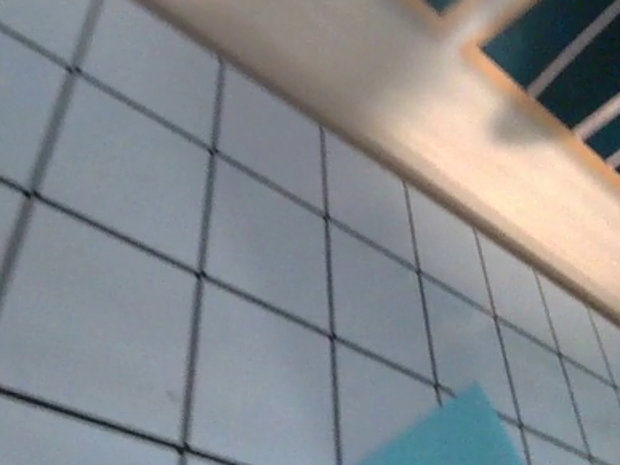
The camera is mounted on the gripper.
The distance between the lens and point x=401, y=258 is 50.6 cm.
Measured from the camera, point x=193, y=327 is 32.2 cm away.
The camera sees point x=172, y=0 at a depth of 46.3 cm.
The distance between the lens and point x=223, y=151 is 41.7 cm.
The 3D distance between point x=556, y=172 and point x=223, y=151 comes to 35.6 cm.
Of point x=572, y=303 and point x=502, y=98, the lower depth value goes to point x=502, y=98.
